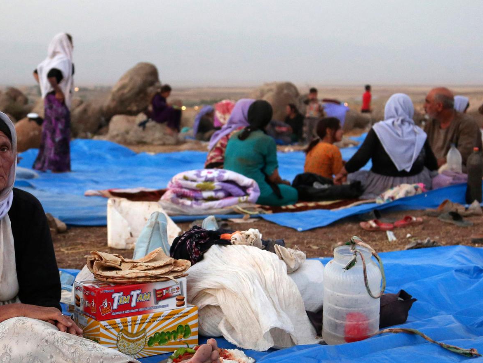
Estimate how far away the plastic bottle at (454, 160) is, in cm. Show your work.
Endpoints: (453, 143), (454, 172)
Real size ≈ 29.4 cm
Size in the image = √((454 - 453)² + (172 - 143)²) = 29 px
Focal length ≈ 670 px
Distance from the camera = focal length × real size / size in the image = 670 × 29.4 / 29 = 679.2 cm
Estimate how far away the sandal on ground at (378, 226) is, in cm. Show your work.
Endpoints: (359, 225), (394, 225)
Real size ≈ 29.5 cm
Size in the image = 394 - 359 = 35 px
Distance from the camera = focal length × real size / size in the image = 670 × 29.5 / 35 = 564.7 cm
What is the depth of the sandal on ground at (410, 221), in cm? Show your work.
Endpoints: (393, 224), (422, 218)
Real size ≈ 25.6 cm
Size in the image = √((422 - 393)² + (224 - 218)²) = 30 px
Distance from the camera = focal length × real size / size in the image = 670 × 25.6 / 30 = 571.7 cm
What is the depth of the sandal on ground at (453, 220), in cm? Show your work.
Endpoints: (440, 213), (473, 224)
Real size ≈ 29.2 cm
Size in the image = √((473 - 440)² + (224 - 213)²) = 35 px
Distance from the camera = focal length × real size / size in the image = 670 × 29.2 / 35 = 559.0 cm
